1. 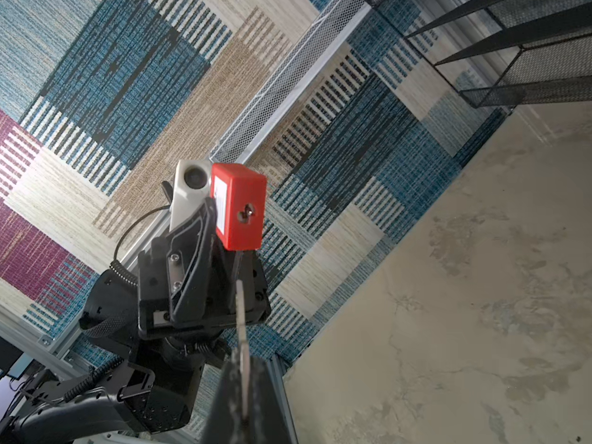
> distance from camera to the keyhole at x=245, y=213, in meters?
around 0.175m
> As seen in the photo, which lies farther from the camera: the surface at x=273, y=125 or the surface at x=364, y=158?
the surface at x=364, y=158
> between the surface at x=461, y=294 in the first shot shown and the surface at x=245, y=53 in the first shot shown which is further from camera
the surface at x=245, y=53 in the first shot shown
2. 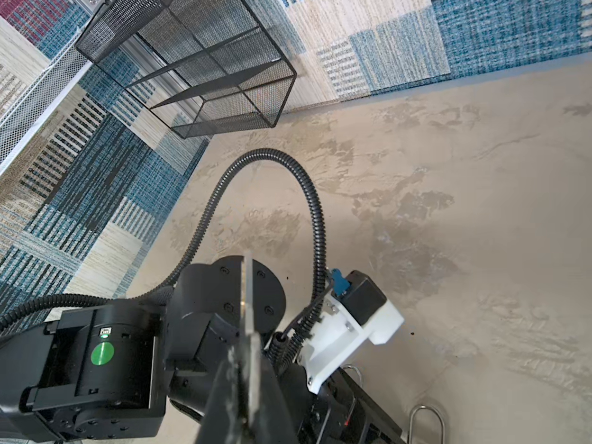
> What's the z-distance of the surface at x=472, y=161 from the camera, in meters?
around 0.434m
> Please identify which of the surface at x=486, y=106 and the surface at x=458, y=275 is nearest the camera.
the surface at x=458, y=275
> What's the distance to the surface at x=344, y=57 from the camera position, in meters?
around 0.578m
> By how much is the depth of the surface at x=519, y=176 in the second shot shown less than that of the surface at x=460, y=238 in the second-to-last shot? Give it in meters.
0.187m
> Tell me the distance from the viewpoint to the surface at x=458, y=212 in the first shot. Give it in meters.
around 0.622m
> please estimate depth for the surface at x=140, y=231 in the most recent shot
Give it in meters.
around 0.811m
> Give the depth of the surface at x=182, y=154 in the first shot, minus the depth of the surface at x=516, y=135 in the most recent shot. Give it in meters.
0.193m
